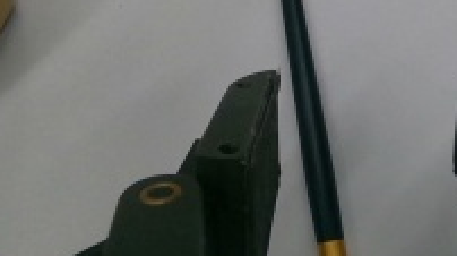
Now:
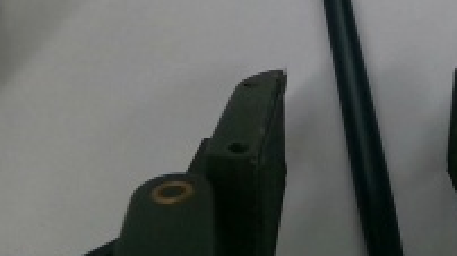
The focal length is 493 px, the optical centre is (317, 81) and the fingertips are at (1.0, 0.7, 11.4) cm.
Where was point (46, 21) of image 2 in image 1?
[58, 30]
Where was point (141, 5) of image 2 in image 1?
[139, 20]
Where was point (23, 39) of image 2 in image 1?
[38, 44]
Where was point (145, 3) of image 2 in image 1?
[143, 18]
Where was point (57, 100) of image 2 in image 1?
[63, 95]
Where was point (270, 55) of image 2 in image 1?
[245, 62]
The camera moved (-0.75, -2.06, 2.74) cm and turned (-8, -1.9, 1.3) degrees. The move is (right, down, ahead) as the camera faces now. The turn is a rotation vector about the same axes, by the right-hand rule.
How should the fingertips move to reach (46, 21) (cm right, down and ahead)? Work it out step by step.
Match in image 1: (58, 30)
Lens distortion: small
Corrected for the turn = (58, 30) rotated by (8, 1.9, -1.3) degrees = (71, -34)
Parallax in y = -34 - 21 = -55 px
Pixels from centre = -34 - 81 = -115 px
Depth = (focal length * move down - pixels from centre * move ahead) / parallax = (493 * (-2.06) - (-115) * 2.74) / (-55) = (-1015.58 - (-315.1)) / (-55) = -700.48 / (-55) = 12.7 cm
Right of the camera = (x - centre x) * depth / focal length = (46 - 317) * 12.7 / 493 = -7.0 cm
Down from the camera = (y - centre y) * depth / focal length = (21 - 81) * 12.7 / 493 = -1.5 cm
Offset = (right, down, depth) - fingertips = (-7.0, -1.5, 12.7) - (1.0, 0.7, 11.4) = (-8.0, -2.2, 1.3) cm
Is that point where the fingertips would close? no
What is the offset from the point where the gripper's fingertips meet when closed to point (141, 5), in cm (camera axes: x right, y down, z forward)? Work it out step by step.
Match in image 1: (139, 20)
Lens distortion: small
Corrected for the turn = (139, 20) rotated by (8, 1.9, -1.3) degrees = (151, -46)
Parallax in y = -46 - 5 = -51 px
Pixels from centre = -46 - 81 = -127 px
Depth = (focal length * move down - pixels from centre * move ahead) / parallax = (493 * (-2.06) - (-127) * 2.74) / (-51) = (-1015.58 - (-347.98)) / (-51) = -667.6 / (-51) = 13.1 cm
Right of the camera = (x - centre x) * depth / focal length = (141 - 317) * 13.1 / 493 = -4.7 cm
Down from the camera = (y - centre y) * depth / focal length = (5 - 81) * 13.1 / 493 = -2.0 cm
Offset = (right, down, depth) - fingertips = (-4.7, -2.0, 13.1) - (1.0, 0.7, 11.4) = (-5.7, -2.7, 1.7) cm
Is that point where the fingertips would close? no
